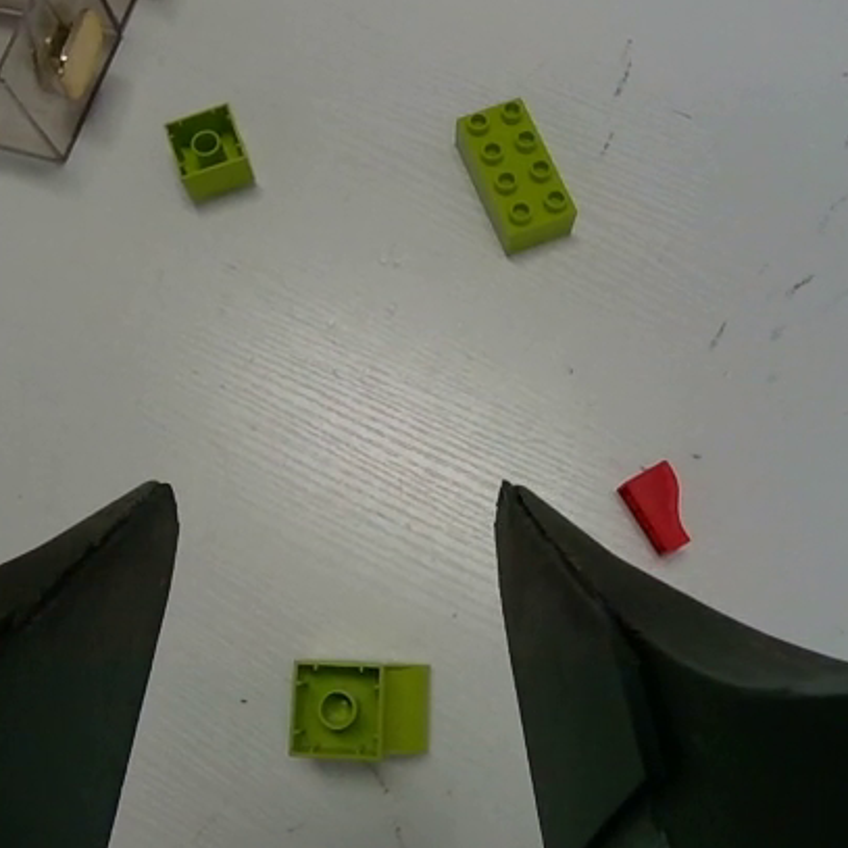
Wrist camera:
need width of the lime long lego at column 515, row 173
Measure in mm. 34 millimetres
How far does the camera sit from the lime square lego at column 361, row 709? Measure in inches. 11 inches
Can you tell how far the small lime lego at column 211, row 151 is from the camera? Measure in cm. 37 centimetres
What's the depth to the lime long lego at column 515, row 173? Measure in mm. 356 millimetres
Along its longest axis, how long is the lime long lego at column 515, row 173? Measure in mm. 68 millimetres
